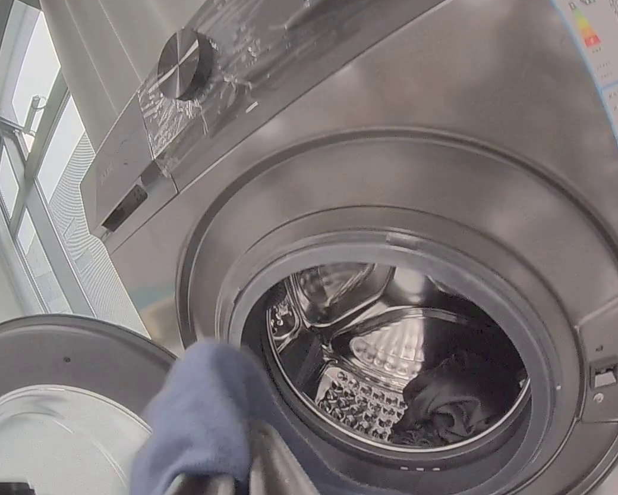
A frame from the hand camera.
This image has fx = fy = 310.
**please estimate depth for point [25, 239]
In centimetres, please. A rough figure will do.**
216

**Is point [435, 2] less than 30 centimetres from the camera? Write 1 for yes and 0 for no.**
1

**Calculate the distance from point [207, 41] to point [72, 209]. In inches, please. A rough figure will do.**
83

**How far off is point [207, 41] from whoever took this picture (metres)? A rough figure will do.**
0.20

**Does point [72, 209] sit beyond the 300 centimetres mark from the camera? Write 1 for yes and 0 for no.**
0

